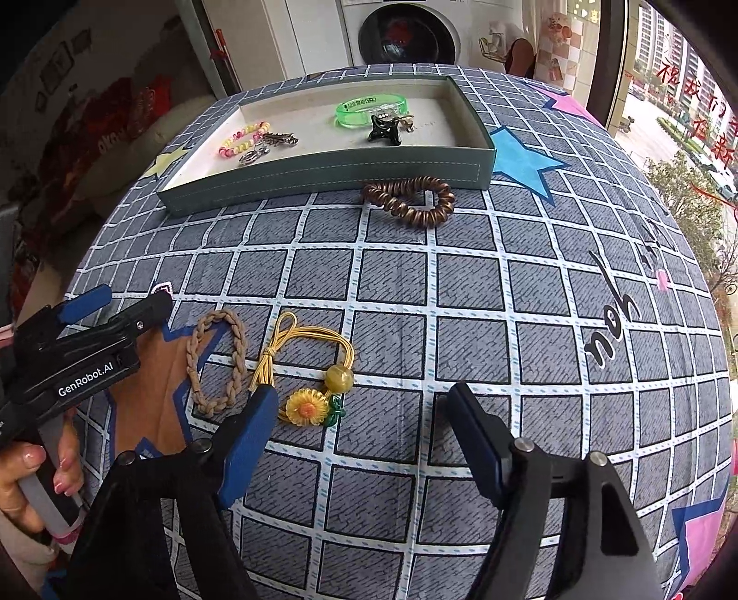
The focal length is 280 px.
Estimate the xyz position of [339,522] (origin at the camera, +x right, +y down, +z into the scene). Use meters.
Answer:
(-0.010, 0.093, 0.103)

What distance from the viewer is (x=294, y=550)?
98mm

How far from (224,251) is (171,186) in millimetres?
125

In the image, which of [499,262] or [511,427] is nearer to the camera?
[511,427]

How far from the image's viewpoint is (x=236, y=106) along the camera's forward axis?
11.35 inches

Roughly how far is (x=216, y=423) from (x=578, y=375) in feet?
0.64

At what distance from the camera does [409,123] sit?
0.722 feet

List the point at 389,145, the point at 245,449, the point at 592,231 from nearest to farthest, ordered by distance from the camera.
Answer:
the point at 245,449
the point at 592,231
the point at 389,145

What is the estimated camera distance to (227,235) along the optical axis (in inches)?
7.70

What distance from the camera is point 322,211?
189 mm

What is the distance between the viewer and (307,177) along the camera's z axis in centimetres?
18.9

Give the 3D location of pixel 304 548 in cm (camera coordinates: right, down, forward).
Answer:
(-2.7, 11.0, 9.8)

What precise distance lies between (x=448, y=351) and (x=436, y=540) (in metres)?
0.09

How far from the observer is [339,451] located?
11.8 cm

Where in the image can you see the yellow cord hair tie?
[309, 364]

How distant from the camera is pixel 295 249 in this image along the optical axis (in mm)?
175

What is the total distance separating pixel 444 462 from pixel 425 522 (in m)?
0.03

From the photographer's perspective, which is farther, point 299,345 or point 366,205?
point 366,205
